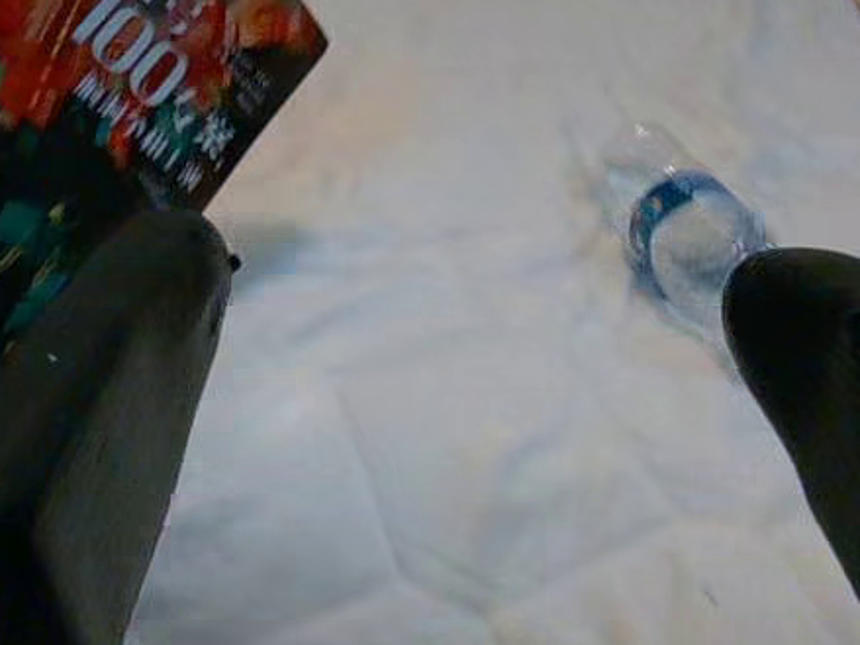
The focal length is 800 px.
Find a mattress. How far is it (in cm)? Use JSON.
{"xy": [467, 467], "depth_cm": 33.2}
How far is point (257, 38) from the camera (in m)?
0.331
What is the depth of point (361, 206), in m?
0.461
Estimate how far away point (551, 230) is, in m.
0.466
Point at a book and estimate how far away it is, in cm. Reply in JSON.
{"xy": [140, 46], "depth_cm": 29.6}
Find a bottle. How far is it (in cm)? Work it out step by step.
Location: (684, 230)
Edge pixels: (639, 273), (721, 184)
Apparent span = √((721 − 639)² + (273 − 184)²) = 121 px
Physical span ≈ 6.4 cm
Depth = focal length × physical span ÷ apparent span = 800 × 6.4 ÷ 121 = 42.3 cm
